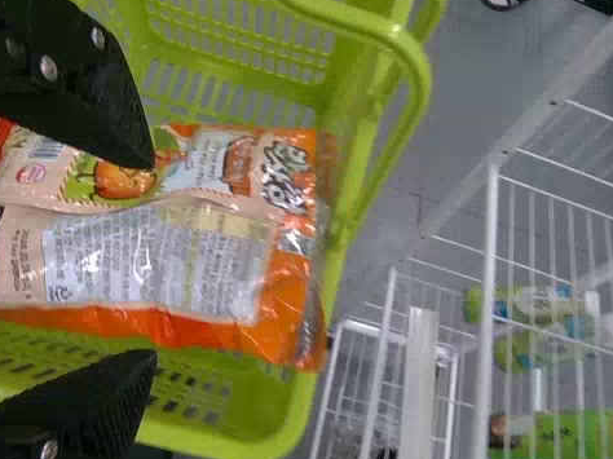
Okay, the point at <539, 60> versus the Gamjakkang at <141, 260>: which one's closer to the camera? Gamjakkang at <141, 260>
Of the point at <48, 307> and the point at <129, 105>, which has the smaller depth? point at <129, 105>
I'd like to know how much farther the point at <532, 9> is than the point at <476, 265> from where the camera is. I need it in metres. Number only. 0.64
